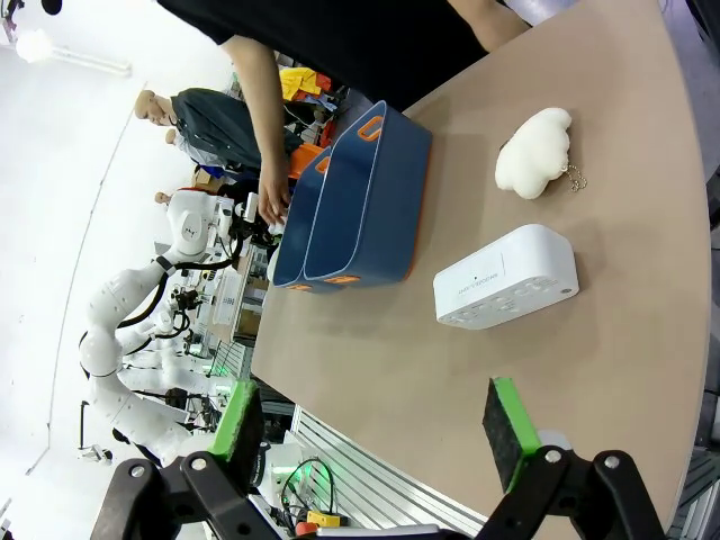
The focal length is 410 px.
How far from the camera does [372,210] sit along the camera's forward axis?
55.3cm

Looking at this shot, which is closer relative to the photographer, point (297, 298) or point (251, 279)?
point (297, 298)

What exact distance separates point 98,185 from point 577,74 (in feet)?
18.504

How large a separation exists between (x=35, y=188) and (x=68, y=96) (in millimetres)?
1342

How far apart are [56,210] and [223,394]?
385.5 cm

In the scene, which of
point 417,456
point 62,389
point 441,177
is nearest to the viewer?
point 417,456

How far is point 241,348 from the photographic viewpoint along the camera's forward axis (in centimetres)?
288.1

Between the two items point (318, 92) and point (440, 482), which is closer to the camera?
point (440, 482)

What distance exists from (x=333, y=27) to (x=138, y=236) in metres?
5.092

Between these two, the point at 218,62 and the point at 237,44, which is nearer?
the point at 237,44

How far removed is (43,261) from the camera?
414.9cm

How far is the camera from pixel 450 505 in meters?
0.574

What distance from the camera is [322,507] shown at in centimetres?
96.5

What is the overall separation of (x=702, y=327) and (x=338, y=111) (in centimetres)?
439.9

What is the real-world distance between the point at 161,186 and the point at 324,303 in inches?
199.70

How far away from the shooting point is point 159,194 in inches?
195.20

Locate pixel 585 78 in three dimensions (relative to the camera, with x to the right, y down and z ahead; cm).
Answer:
(24.9, -22.2, 36.7)

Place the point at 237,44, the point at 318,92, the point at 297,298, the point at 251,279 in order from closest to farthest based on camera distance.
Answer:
the point at 237,44
the point at 297,298
the point at 251,279
the point at 318,92

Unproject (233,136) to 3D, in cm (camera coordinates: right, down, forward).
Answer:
(-74.5, -82.6, 221.4)

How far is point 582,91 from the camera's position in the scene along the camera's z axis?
0.369m

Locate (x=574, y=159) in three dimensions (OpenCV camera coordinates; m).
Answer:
(0.219, -0.122, 0.368)

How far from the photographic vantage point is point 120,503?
0.084 metres

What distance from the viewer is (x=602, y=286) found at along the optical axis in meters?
0.311
